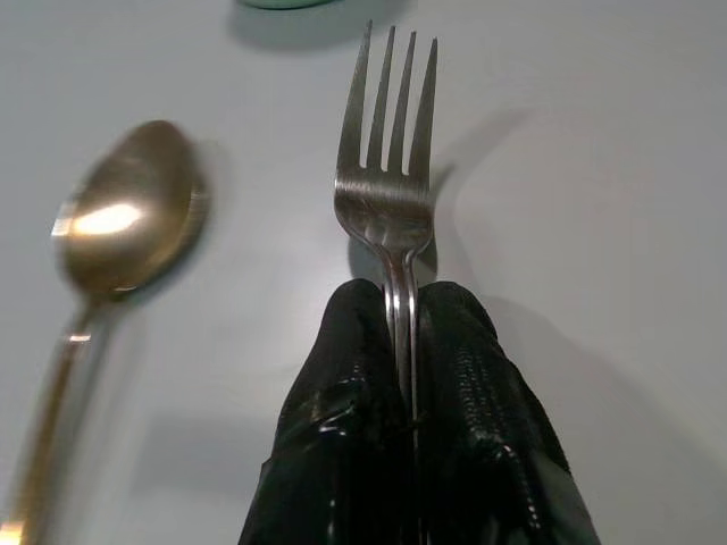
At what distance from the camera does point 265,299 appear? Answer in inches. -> 4.7 inches.
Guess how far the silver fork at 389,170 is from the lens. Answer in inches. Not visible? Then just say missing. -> 4.7 inches.
